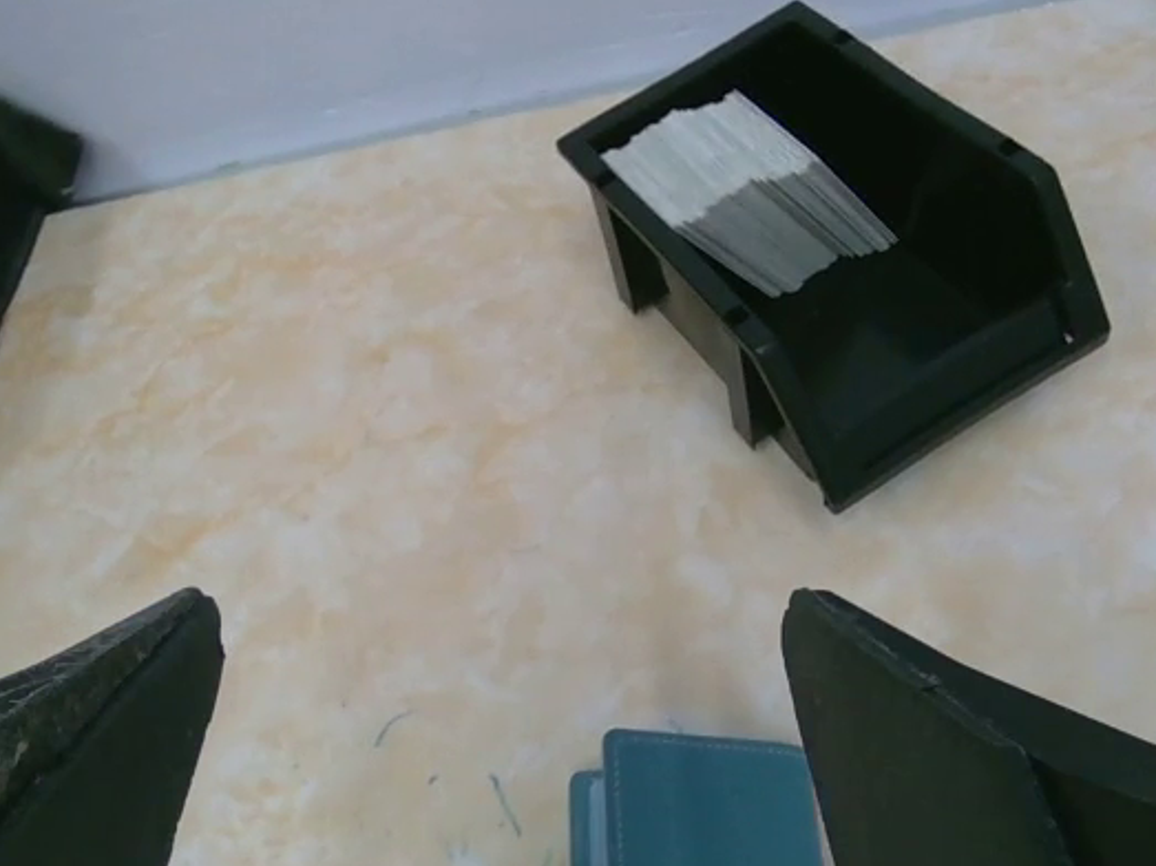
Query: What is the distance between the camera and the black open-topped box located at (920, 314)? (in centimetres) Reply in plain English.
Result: Seen from the camera, the black open-topped box located at (920, 314) lies at a depth of 39.3 centimetres.
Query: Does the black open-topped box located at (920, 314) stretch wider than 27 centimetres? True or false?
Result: False
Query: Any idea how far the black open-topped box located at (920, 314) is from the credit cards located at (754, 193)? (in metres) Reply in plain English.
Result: distance from the black open-topped box located at (920, 314) to the credit cards located at (754, 193) is roughly 0.092 metres
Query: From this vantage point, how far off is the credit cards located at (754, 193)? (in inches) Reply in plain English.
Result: The credit cards located at (754, 193) appears at a camera distance of 14.2 inches.
